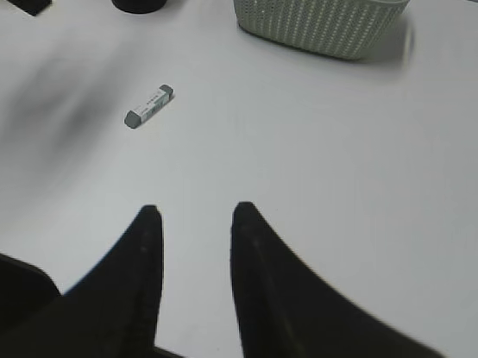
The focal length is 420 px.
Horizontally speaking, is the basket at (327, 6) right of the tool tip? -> Yes.
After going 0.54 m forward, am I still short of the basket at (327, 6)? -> No.
